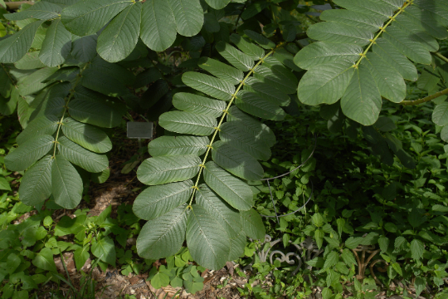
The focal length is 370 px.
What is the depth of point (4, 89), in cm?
104.3
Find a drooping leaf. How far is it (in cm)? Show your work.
Position in the image: (206, 238)
Opposite edges: (193, 204), (218, 268)
Apparent size = √((218 - 193)² + (268 - 204)²) = 69 px
Physical size ≈ 12.1 cm
Depth = focal length · physical size / apparent size = 370 · 12.1 / 69 = 64.9 cm
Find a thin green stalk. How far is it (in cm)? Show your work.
Position in the image: (223, 117)
Opposite edges: (188, 205), (280, 44)
Apparent size = √((280 - 188)² + (205 - 44)²) = 185 px
Physical size ≈ 40.0 cm
Depth = focal length · physical size / apparent size = 370 · 40.0 / 185 = 80.0 cm
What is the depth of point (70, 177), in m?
0.790
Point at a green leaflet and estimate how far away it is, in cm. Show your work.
Position in the image: (326, 54)
Opposite edges: (294, 58), (362, 49)
Apparent size = √((362 - 294)² + (58 - 49)²) = 69 px
Physical size ≈ 12.0 cm
Depth = focal length · physical size / apparent size = 370 · 12.0 / 69 = 64.3 cm
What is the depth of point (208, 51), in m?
1.049
